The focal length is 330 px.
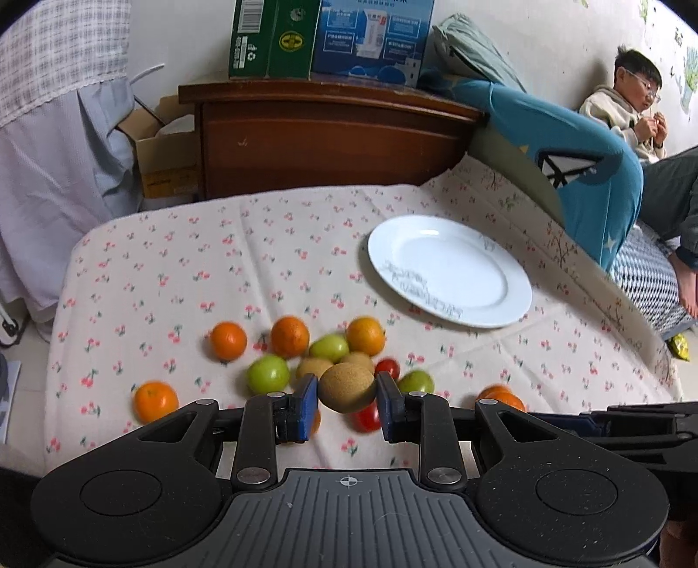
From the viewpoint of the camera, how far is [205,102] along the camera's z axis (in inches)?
14.02

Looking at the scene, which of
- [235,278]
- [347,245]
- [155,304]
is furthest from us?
[347,245]

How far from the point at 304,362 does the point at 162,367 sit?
0.378 ft

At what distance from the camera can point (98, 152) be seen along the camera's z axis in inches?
15.95

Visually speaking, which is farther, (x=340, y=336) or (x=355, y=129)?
(x=355, y=129)

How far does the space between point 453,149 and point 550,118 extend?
0.652ft

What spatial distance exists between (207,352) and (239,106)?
34.8 centimetres

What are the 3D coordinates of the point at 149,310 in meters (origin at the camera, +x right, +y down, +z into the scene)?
(-0.185, 0.008, 0.260)

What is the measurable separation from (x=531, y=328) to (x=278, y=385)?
26.9cm

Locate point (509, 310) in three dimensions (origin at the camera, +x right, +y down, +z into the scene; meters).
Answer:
(0.171, 0.010, 0.320)

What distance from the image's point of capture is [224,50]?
59.5 cm

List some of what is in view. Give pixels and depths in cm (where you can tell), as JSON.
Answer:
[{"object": "dark wooden headboard", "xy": [323, 135], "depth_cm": 44.8}, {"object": "brown kiwi", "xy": [346, 387], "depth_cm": 14.0}, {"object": "blue cushion", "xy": [580, 174], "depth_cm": 31.4}, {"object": "seated person", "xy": [632, 114]}]

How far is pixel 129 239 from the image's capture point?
32.6cm

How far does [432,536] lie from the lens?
0.04 m

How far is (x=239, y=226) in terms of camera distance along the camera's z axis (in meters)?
0.37

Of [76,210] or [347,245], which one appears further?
[76,210]

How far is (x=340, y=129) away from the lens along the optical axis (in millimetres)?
448

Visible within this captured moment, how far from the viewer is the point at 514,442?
0.221 feet
